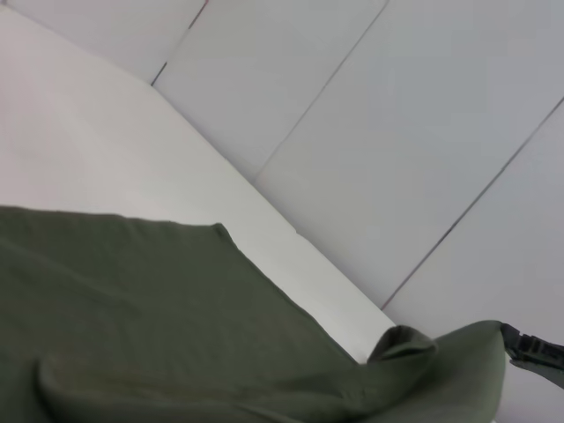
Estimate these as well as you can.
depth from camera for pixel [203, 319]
48 cm
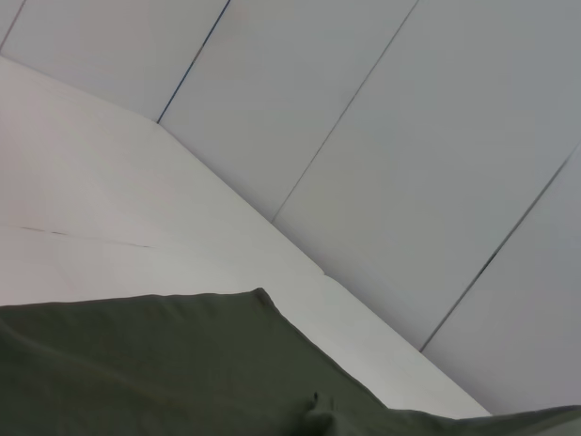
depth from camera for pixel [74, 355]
40 cm
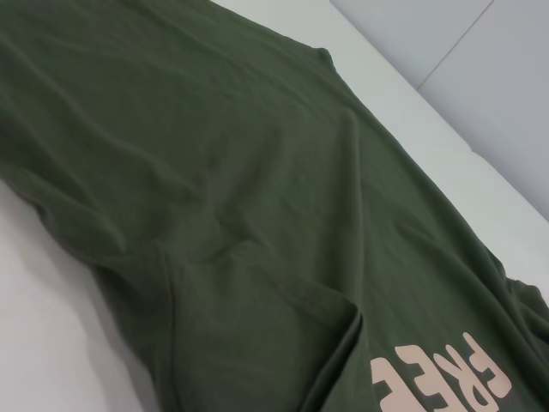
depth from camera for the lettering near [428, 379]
32 cm
